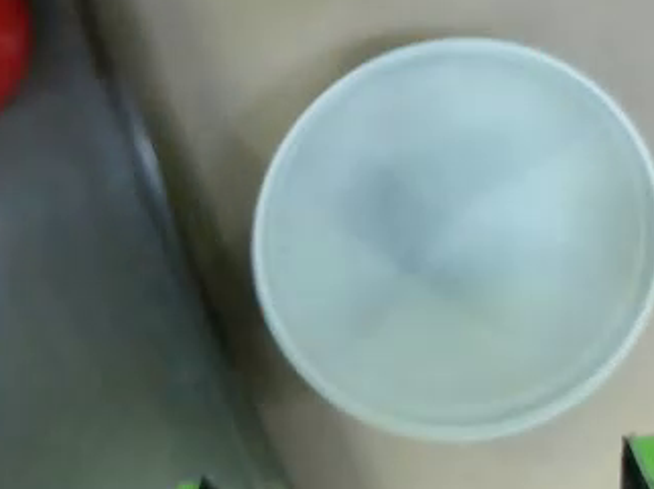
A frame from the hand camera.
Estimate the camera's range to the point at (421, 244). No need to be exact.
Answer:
24 cm
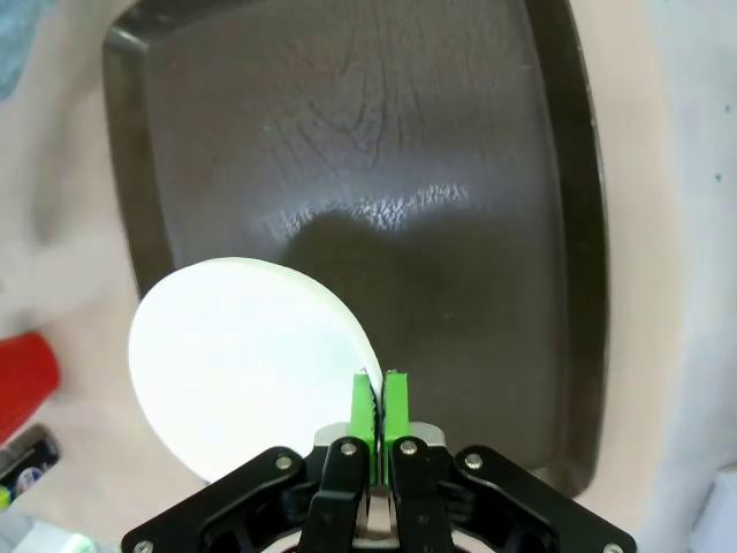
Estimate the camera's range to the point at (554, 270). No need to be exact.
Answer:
24 cm
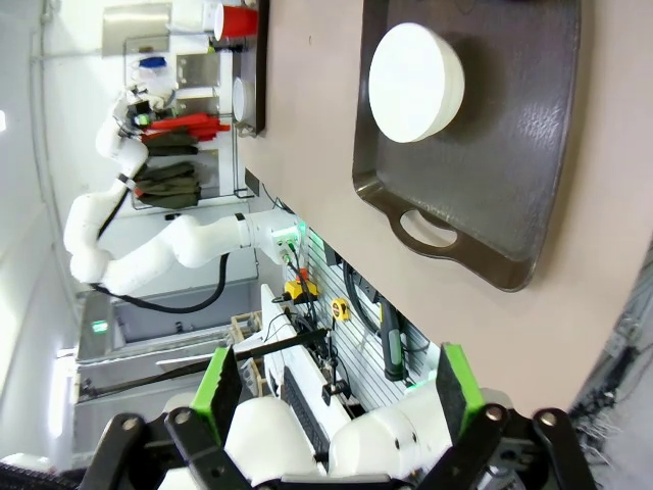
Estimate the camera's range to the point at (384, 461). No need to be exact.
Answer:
46 cm
